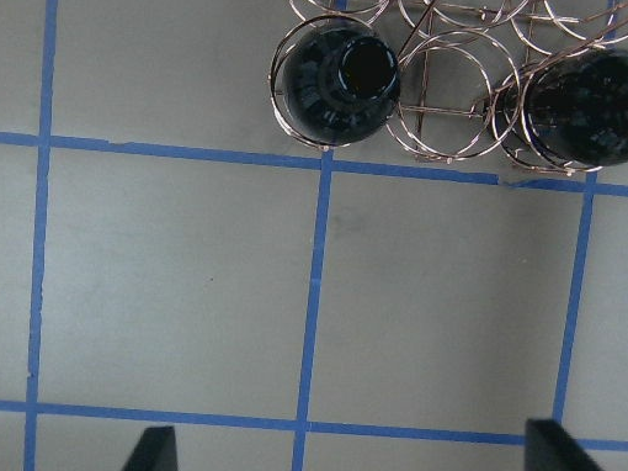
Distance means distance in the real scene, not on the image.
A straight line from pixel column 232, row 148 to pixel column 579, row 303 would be 34 centimeters long.
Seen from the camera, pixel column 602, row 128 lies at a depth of 33 centimeters.
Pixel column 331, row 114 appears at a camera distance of 33 centimeters.
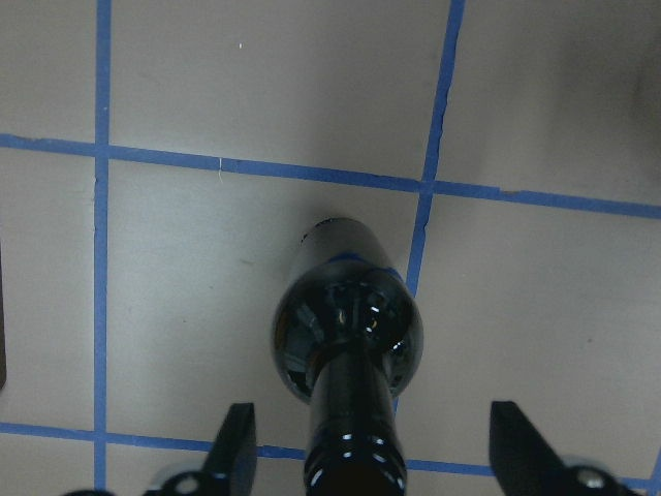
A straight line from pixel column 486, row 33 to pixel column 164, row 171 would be 25 centimeters long.
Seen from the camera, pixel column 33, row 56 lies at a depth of 33 centimeters.
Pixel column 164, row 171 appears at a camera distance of 35 centimeters.
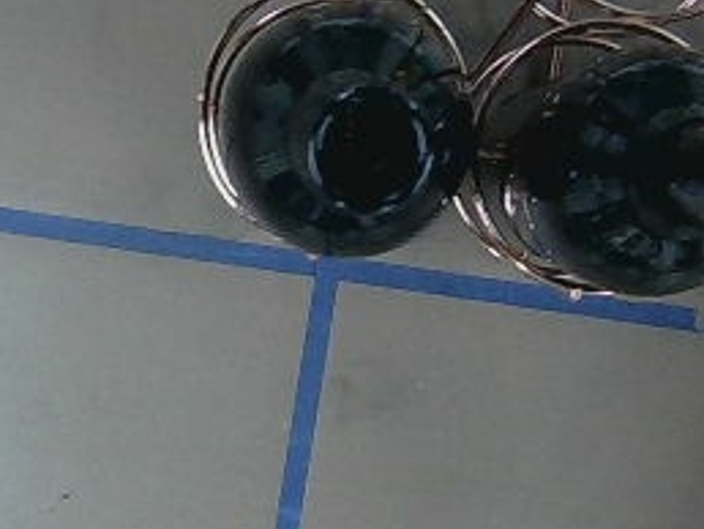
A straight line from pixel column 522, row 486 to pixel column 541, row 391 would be 4 centimeters long.
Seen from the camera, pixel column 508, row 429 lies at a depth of 52 centimeters.
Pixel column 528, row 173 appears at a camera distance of 37 centimeters.
